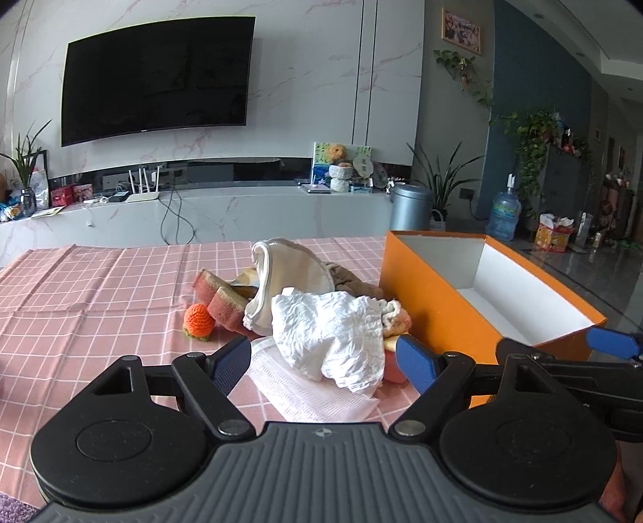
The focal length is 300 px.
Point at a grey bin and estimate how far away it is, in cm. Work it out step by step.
Pixel: (409, 211)
Edge pixels: (391, 207), (431, 207)
Span in the image = 431 - 391 = 40 px
Real span ≈ 23.8 cm
Distance = focal length · real span / span in the image = 300 · 23.8 / 40 = 178.5 cm
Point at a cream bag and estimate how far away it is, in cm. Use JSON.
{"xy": [289, 274], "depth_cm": 39.0}
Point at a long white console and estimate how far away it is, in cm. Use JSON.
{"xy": [200, 213], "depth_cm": 155.8}
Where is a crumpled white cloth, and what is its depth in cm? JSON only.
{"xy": [330, 326], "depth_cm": 30.1}
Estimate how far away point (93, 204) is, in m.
1.395
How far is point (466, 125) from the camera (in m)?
2.022
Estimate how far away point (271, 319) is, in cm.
33.2
